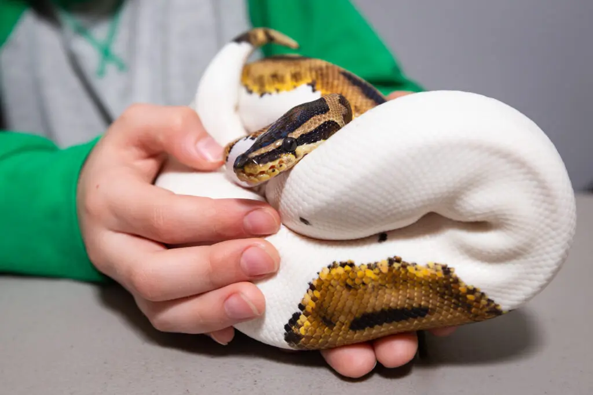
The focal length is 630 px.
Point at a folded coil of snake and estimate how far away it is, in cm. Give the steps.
Location: (380, 197)
Edge pixels: (191, 105), (559, 265)
Span in pixels = √((559 − 191)² + (265 − 105)²) = 401 px
Real span ≈ 22.0 cm
Depth = focal length × real span ÷ span in pixels = 630 × 22.0 ÷ 401 = 34.6 cm
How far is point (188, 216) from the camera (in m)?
0.386
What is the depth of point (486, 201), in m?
0.321
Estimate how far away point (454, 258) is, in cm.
34.6
